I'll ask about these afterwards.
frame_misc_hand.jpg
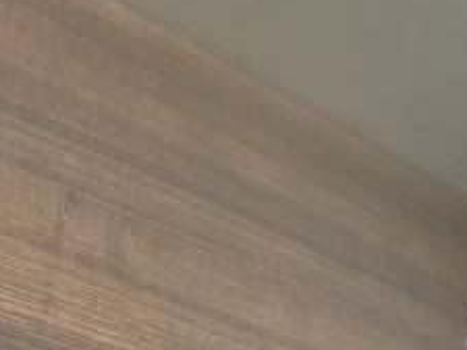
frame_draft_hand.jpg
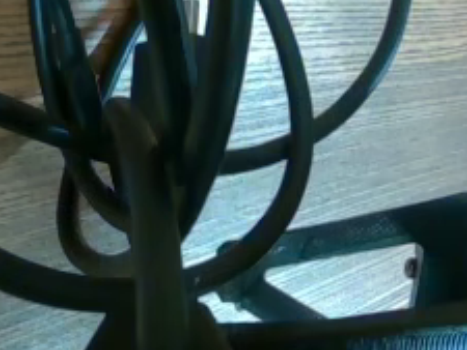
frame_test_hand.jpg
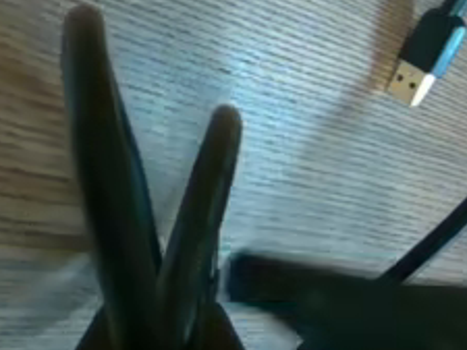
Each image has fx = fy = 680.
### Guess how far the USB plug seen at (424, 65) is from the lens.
roughly 9 in

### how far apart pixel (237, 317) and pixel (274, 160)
roughly 2 in

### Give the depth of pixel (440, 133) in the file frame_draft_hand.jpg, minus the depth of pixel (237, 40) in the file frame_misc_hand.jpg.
-12 in

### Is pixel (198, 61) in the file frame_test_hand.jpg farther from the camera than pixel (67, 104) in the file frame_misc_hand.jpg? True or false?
false

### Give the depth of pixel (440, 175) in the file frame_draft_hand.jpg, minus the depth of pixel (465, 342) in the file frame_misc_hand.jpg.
-7 in

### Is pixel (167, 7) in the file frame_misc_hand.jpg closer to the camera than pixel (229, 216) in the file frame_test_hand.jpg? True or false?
false

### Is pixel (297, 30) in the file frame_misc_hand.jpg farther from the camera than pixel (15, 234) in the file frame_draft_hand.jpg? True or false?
true

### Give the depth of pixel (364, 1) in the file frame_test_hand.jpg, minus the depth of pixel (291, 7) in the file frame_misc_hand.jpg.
-17 in

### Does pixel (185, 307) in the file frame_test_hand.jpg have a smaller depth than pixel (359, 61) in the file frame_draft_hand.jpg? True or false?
true

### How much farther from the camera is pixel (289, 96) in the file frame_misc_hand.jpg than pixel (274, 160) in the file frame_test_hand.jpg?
19 in

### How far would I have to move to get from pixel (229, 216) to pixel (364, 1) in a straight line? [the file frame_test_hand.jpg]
roughly 3 in

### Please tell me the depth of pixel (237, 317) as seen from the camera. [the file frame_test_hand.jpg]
roughly 9 in

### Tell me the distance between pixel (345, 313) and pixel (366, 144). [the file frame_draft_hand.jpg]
roughly 3 in

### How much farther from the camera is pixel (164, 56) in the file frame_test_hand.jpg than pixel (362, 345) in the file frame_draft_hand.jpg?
3 in

